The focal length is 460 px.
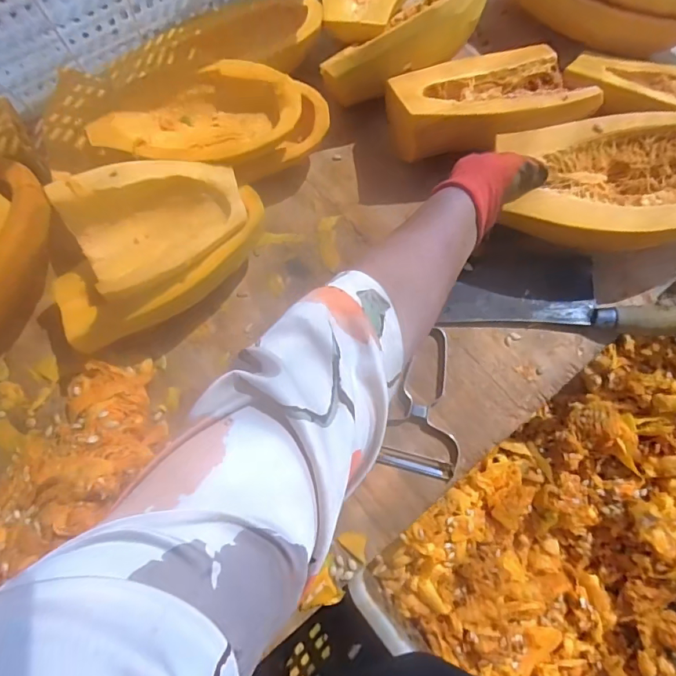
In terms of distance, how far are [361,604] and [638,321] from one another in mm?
384

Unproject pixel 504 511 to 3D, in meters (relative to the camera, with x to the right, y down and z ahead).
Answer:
(0.207, 0.216, 0.573)

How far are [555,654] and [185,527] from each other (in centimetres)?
60.2

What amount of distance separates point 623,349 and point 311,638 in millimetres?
576

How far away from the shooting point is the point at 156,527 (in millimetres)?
149

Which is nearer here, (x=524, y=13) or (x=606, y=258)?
(x=606, y=258)

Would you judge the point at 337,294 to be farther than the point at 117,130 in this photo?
No

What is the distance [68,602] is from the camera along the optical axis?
0.123m

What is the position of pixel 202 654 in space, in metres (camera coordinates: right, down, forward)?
(-0.039, 0.092, 0.134)

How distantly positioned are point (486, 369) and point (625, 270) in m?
0.196

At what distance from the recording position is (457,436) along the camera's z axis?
1.505 feet

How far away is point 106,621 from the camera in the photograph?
0.398 ft

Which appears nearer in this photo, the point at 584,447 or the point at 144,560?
the point at 144,560

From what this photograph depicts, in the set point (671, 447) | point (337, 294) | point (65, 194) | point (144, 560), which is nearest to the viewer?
point (144, 560)

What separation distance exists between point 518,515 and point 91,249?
1.866 ft

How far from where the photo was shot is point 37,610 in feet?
0.390

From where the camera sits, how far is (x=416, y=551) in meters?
0.534

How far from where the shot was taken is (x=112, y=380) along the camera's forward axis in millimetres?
463

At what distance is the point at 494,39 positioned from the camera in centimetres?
60.5

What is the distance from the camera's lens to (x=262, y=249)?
0.533 m

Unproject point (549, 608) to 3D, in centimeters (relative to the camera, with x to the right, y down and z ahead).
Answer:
(26.4, 33.7, 57.4)

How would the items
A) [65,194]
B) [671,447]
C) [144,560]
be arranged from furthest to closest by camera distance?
1. [671,447]
2. [65,194]
3. [144,560]

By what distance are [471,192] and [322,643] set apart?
63.6 centimetres
